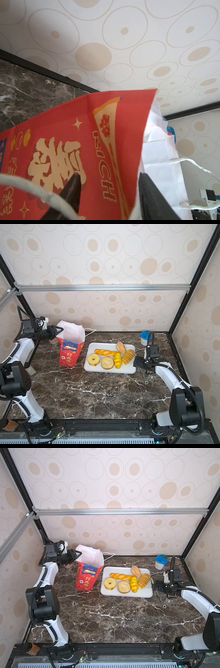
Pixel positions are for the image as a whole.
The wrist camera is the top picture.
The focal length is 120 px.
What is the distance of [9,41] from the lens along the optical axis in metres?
0.279

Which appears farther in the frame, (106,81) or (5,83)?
(106,81)

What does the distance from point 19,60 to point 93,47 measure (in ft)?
0.616

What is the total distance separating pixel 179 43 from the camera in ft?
1.097

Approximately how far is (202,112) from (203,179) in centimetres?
38.3

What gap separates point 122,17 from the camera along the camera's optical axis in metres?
0.260

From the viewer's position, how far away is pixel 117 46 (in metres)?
0.327

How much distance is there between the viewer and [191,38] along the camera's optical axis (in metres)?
0.320

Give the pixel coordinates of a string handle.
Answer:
(202, 170)

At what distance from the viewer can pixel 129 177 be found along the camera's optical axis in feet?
0.298

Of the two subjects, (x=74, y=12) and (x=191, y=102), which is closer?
(x=74, y=12)

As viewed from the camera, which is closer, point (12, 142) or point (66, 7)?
point (12, 142)

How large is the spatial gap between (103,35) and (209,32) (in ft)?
0.875

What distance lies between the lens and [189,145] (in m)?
0.821

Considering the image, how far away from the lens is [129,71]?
42.5cm

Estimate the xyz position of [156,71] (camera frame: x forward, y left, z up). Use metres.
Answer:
(0.445, -0.166, 0.129)

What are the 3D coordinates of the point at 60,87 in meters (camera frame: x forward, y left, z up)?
(0.358, 0.145, 0.062)

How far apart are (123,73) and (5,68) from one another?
327 millimetres
